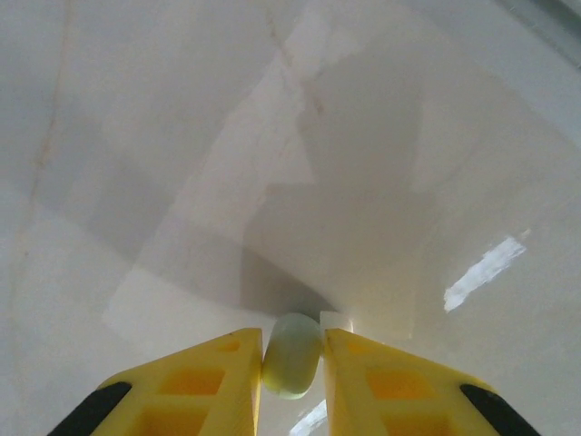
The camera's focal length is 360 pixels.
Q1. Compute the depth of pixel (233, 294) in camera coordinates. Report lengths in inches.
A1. 4.2 inches

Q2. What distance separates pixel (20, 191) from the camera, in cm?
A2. 10.8 centimeters

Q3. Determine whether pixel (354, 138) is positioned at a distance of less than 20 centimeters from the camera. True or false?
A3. true

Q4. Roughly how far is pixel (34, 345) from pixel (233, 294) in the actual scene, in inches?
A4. 3.2 inches

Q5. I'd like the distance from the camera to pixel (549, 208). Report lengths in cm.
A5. 8.4 centimeters

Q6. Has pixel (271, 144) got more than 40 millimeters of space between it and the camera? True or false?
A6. true

